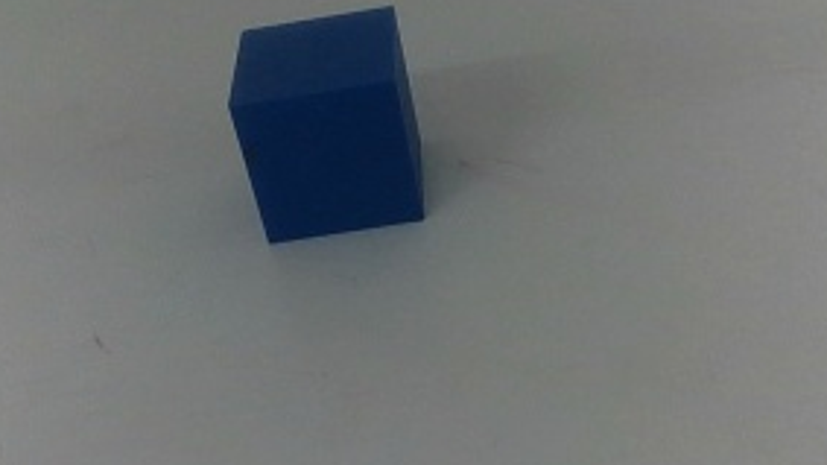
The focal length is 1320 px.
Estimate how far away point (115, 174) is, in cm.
48.1
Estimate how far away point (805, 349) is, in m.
0.340
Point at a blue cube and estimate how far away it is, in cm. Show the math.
Position in the image: (328, 124)
Edge pixels: (307, 22), (342, 233)
Size in pixels = √((342 - 307)² + (233 - 22)²) = 214 px
Real size ≈ 7.0 cm
Distance = focal length × real size / size in pixels = 1320 × 7.0 / 214 = 43.2 cm
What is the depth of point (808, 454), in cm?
31.0
